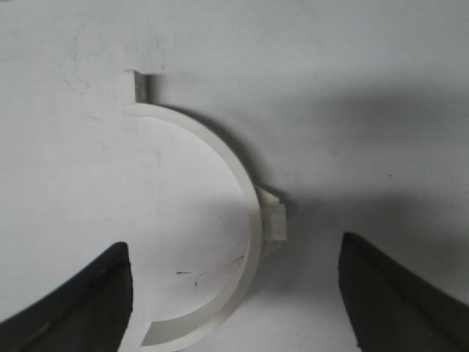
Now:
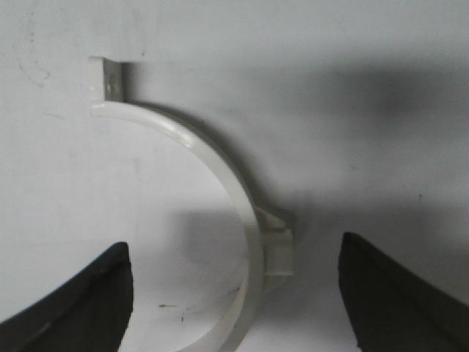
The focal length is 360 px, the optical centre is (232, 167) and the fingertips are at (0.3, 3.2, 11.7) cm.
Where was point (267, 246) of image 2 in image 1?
[264, 218]
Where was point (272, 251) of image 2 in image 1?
[269, 221]
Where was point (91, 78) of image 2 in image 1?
[125, 85]
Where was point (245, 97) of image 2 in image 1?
[245, 99]
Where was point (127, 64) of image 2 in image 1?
[151, 75]
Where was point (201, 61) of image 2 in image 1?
[210, 72]
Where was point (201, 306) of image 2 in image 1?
[212, 272]
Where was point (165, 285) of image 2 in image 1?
[181, 255]
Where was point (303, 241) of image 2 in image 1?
[295, 215]
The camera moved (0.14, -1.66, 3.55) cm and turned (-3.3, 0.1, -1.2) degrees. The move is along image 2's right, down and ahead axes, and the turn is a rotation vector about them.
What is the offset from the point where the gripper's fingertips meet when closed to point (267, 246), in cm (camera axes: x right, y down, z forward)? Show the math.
In image 1: (264, 218)
Lens distortion: small
With the camera's turn undone = (264, 218) rotated by (3.3, -0.1, 1.2) degrees = (262, 198)
Parallax in y = 198 − 246 = -48 px
Pixels from centre = 198 − 167 = 31 px
Depth = (focal length × move down − pixels from centre × move ahead) ÷ parallax = (360 × (-1.66) − 31 × 3.55) ÷ (-48) = (-597.6 − 110.05) ÷ (-48) = -707.65 ÷ (-48) = 14.7 cm
Right of the camera = (x − centre x) × depth ÷ focal length = (267 − 232) × 14.7 ÷ 360 = 1.4 cm
Down from the camera = (y − centre y) × depth ÷ focal length = (246 − 167) × 14.7 ÷ 360 = 3.2 cm
Offset = (right, down, depth) − fingertips = (1.4, 3.2, 14.7) − (0.3, 3.2, 11.7) = (1.1, 0.0, 3.0) cm
If I closed now, would that point be between the fingertips? no
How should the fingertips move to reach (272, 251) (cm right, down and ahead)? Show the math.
In image 1: (269, 221)
Lens distortion: small
With the camera's turn undone = (269, 221) rotated by (3.3, -0.1, 1.2) degrees = (267, 201)
Parallax in y = 201 − 251 = -50 px
Pixels from centre = 201 − 167 = 34 px
Depth = (focal length × move down − pixels from centre × move ahead) ÷ parallax = (360 × (-1.66) − 34 × 3.55) ÷ (-50) = (-597.6 − 120.7) ÷ (-50) = -718.3 ÷ (-50) = 14.4 cm
Right of the camera = (x − centre x) × depth ÷ focal length = (272 − 232) × 14.4 ÷ 360 = 1.6 cm
Down from the camera = (y − centre y) × depth ÷ focal length = (251 − 167) × 14.4 ÷ 360 = 3.4 cm
Offset = (right, down, depth) − fingertips = (1.6, 3.4, 14.4) − (0.3, 3.2, 11.7) = (1.3, 0.2, 2.7) cm
If I closed now, would that point be between the fingertips? no
